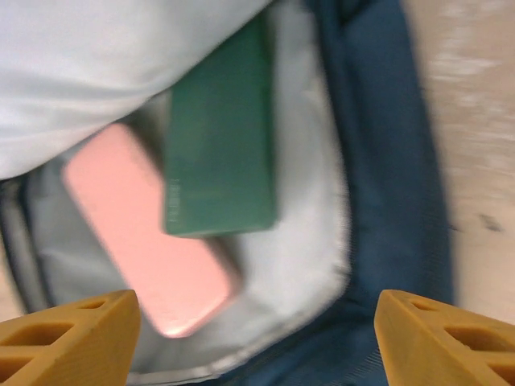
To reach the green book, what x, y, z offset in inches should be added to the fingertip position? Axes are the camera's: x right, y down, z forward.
(-1.0, -2.3, 3.9)

